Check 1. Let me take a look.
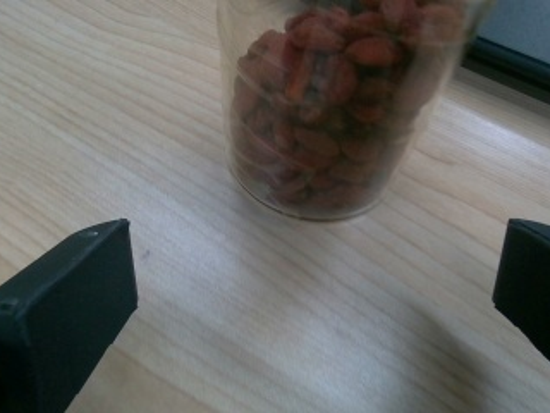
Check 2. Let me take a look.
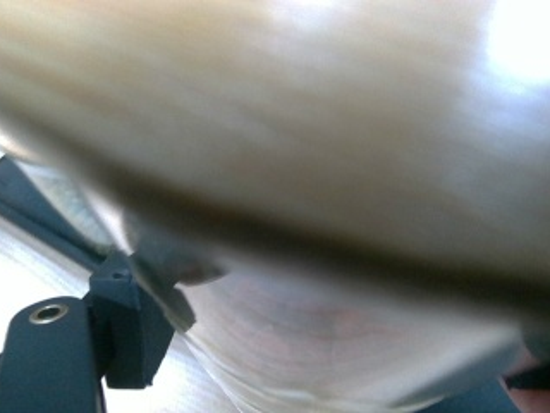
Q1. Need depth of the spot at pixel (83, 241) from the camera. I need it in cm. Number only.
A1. 18.3

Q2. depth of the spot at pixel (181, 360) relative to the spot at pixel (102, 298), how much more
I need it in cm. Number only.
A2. 10.1

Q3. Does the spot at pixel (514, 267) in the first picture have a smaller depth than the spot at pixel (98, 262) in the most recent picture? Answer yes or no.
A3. Yes

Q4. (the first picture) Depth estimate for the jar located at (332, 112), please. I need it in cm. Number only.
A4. 9.2

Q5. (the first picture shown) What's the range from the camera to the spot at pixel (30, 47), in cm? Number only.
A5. 16.5

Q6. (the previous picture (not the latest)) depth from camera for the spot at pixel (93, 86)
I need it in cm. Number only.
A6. 15.3

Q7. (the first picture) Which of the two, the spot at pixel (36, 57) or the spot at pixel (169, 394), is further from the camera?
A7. spot at pixel (36, 57)

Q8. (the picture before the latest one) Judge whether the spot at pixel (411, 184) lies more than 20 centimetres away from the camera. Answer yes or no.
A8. No

